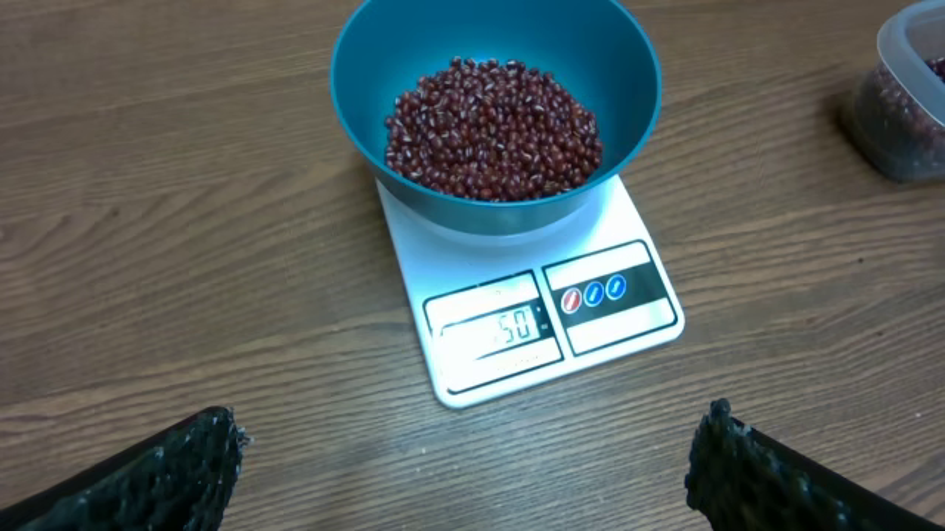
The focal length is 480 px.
does the scale at 592,332 fall within 9 cm of gripper tips Answer: No.
